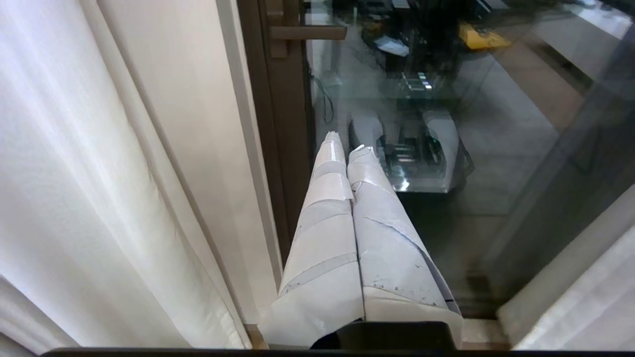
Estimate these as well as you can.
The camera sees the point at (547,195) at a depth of 771mm.
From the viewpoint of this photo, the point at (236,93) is 500mm away.
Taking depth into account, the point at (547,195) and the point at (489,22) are 481mm apart.
